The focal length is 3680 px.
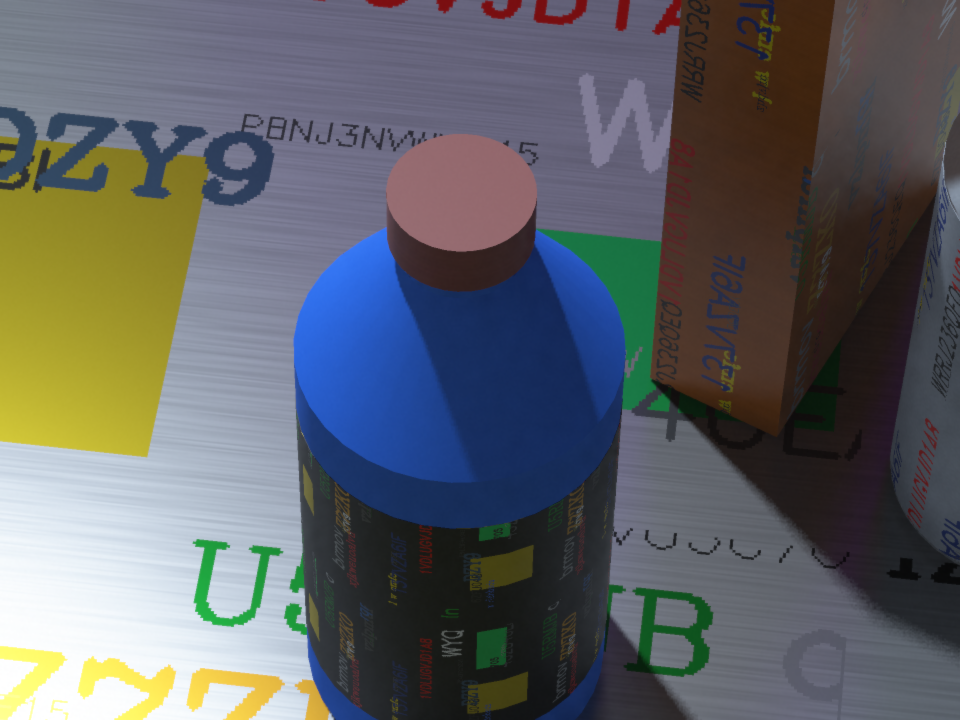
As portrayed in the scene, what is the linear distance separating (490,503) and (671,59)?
24.7cm

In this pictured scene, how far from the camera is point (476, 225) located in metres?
0.725

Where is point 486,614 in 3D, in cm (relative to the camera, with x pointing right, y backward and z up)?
(0.1, -79.2, -5.5)

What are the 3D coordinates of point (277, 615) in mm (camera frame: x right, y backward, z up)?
(-48, -869, -60)

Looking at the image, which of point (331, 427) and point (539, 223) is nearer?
point (331, 427)

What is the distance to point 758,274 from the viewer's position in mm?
856

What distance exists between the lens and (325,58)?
0.973 metres

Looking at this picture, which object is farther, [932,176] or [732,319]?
[932,176]

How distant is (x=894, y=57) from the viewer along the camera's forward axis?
0.842 metres

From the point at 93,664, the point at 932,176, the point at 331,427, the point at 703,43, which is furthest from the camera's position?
the point at 932,176

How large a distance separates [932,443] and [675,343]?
7.5 centimetres

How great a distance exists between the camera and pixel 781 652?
2.838ft

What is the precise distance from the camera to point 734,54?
0.803 meters

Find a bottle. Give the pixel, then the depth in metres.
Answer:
[458, 453], 0.748 metres

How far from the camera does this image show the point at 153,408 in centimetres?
90.5

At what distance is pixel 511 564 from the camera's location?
2.554ft

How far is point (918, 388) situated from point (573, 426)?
0.125 meters

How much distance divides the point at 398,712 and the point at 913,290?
7.46 inches
